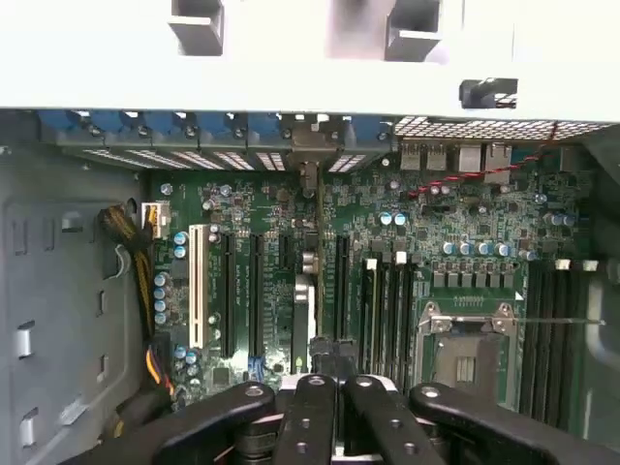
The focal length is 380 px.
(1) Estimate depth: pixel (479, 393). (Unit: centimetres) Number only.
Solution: 29
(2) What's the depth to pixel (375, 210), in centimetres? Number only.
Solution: 28
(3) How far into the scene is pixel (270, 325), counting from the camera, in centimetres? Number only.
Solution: 28
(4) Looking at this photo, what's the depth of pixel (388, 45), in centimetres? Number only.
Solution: 27
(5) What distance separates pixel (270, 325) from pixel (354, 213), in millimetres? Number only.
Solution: 102
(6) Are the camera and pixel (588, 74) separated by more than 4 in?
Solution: Yes.
